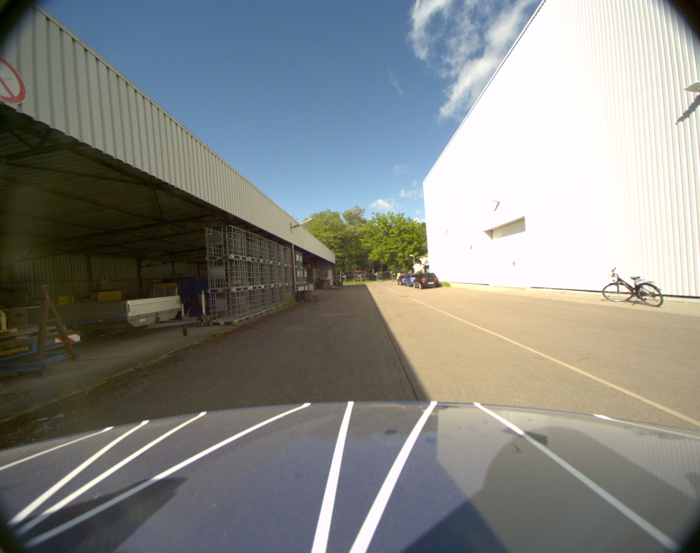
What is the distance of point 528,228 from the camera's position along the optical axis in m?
14.3

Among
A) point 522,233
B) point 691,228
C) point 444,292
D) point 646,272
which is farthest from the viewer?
point 444,292

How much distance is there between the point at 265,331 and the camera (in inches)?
319

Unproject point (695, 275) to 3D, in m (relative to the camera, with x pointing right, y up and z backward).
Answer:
(10.23, 0.12, -7.30)

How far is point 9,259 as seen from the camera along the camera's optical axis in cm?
1313

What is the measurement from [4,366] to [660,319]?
13.4m

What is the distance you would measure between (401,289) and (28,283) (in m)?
26.1

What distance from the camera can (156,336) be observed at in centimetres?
795

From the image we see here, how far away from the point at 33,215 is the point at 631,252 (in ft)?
75.1

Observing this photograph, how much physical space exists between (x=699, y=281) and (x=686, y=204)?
232cm

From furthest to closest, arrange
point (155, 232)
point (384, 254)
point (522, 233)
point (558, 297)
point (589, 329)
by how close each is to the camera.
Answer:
point (384, 254), point (522, 233), point (155, 232), point (558, 297), point (589, 329)

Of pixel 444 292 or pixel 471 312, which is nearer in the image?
pixel 471 312

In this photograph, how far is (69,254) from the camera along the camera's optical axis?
12951 millimetres

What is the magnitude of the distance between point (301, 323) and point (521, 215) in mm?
14500

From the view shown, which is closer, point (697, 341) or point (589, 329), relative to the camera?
point (697, 341)

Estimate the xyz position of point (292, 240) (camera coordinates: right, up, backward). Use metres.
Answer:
(-3.84, 2.50, -15.88)

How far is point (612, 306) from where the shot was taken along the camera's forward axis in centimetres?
831

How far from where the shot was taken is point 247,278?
1073cm

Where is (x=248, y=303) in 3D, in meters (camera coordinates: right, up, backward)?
(-3.99, -0.94, -9.48)

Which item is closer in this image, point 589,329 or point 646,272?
point 589,329

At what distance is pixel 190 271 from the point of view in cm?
2696

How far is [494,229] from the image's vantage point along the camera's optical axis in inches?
753

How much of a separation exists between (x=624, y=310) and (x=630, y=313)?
1.46 ft
